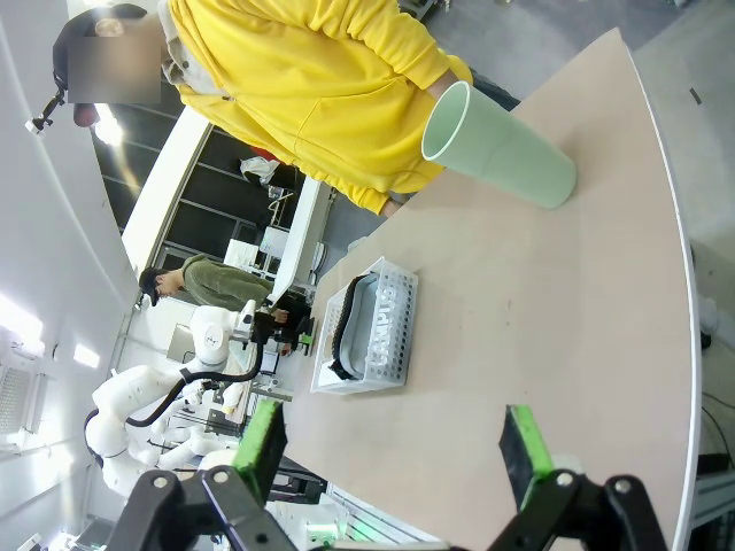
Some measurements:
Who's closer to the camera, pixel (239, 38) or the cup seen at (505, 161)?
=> cup seen at (505, 161)
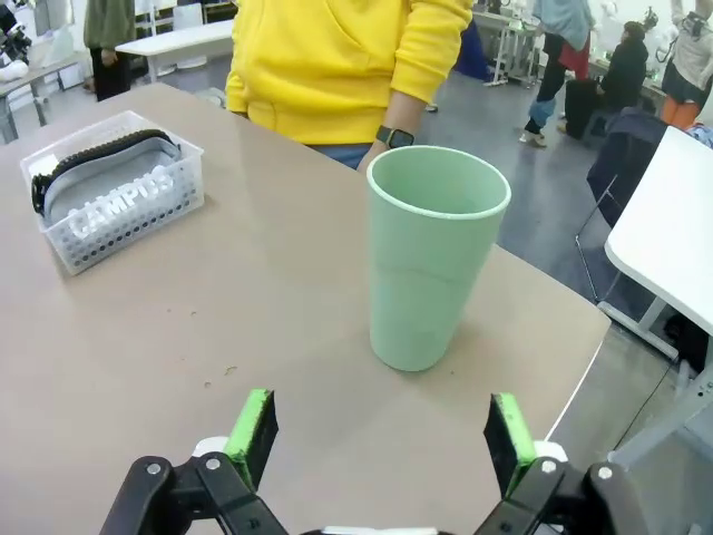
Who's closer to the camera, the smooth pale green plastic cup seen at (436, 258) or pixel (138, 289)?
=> smooth pale green plastic cup seen at (436, 258)
